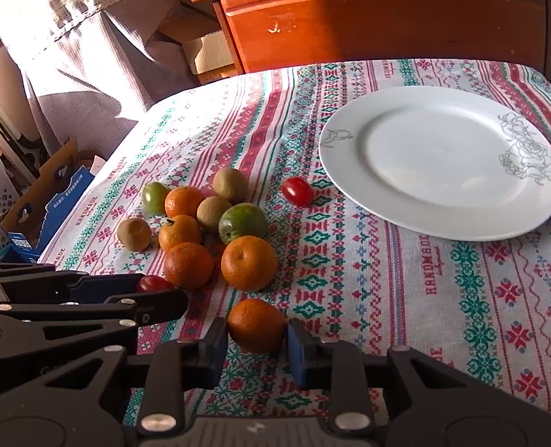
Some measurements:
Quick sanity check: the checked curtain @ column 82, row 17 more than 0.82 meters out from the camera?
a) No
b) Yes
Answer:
a
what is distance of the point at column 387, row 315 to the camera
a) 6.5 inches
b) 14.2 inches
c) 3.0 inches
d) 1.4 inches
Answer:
a
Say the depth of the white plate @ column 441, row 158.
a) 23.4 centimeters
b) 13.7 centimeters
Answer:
a
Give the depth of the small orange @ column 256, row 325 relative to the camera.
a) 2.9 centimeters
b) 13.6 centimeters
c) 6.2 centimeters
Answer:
b
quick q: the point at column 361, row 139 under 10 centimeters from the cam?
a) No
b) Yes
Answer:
a
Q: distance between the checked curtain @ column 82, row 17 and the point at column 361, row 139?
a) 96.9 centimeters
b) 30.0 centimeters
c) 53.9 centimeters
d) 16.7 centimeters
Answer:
c
